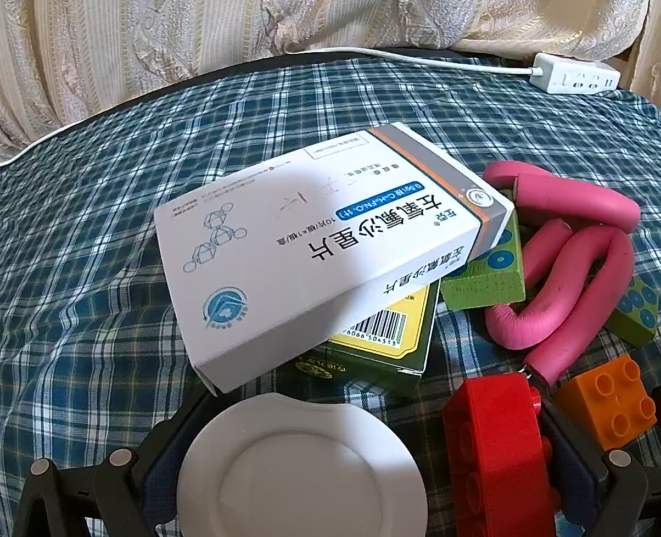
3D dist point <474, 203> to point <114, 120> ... 16.5 inches
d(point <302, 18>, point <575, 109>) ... 12.7 inches
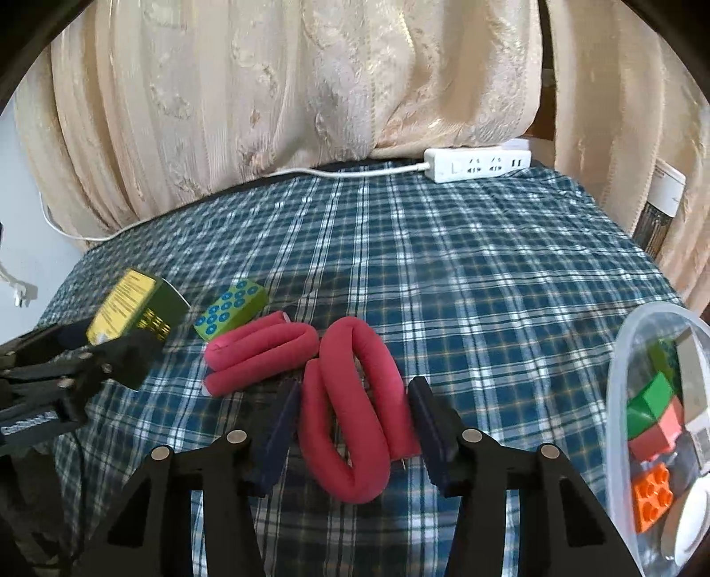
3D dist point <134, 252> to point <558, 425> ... 23.6 inches
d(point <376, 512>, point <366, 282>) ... 6.3 inches
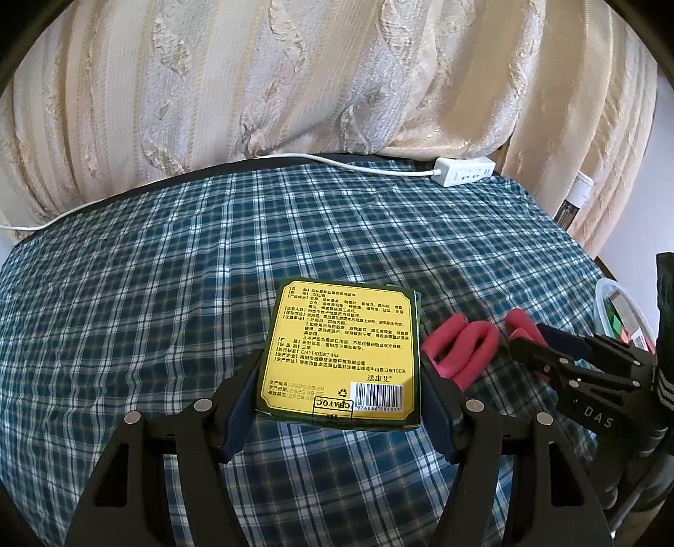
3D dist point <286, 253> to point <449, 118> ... 15.5 inches
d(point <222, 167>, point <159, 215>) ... 5.7 inches
